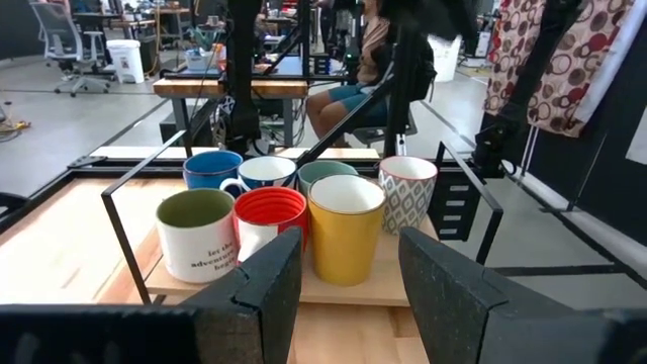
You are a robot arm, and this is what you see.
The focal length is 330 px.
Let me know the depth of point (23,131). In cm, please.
It's 338.0 cm away.
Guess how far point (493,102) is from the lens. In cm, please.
Close to 295.7 cm.
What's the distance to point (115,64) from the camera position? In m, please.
5.043 m.
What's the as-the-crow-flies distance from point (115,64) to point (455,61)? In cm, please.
Close to 539.3 cm.
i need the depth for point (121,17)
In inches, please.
It's about 199.3 in away.
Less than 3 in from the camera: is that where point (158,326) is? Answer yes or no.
yes
